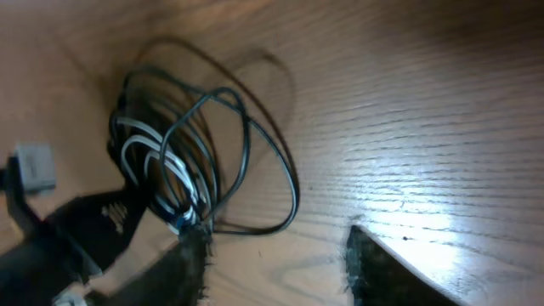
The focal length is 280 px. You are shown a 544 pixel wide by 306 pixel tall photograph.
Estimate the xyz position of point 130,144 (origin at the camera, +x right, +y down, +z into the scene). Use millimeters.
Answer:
(-148, -7, 292)

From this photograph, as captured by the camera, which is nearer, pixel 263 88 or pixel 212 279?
pixel 263 88

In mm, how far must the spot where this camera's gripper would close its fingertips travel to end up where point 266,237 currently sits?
160

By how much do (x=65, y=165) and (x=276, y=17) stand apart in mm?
446

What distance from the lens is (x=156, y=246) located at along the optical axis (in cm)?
37.1

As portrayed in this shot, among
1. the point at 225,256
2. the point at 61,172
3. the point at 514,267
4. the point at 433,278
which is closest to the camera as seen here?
the point at 514,267

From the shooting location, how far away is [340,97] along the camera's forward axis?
0.17 meters

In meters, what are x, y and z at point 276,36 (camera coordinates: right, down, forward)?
(0.005, -0.075, 0.178)

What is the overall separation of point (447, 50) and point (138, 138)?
0.876 ft

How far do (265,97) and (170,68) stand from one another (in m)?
0.10

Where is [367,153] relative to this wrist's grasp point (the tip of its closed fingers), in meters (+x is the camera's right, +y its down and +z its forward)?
(0.062, -0.034, 0.077)

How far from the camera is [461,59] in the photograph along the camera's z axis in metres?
0.13

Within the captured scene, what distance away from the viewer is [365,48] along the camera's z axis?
15.3cm

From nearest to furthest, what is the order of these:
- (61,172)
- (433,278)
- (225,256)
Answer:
(433,278), (225,256), (61,172)

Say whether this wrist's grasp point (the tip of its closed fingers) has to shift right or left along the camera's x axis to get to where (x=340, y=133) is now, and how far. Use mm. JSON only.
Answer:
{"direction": "right", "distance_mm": 46}

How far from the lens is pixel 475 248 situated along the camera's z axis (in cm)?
15.7

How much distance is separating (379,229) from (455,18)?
0.13 m

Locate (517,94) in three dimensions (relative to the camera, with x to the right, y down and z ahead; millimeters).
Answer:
(114, -26, 125)

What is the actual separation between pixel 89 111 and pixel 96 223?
0.554 ft

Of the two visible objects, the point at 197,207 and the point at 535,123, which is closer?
the point at 535,123

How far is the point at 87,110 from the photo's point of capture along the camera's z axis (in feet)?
1.13

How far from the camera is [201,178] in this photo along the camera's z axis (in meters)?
0.26

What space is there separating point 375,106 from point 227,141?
12.3 centimetres

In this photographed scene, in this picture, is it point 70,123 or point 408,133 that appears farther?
point 70,123

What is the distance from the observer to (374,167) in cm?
17.3

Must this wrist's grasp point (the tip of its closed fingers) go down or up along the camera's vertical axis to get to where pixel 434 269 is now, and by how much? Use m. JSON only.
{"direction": "down", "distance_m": 0.040}

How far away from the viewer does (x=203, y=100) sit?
228 mm
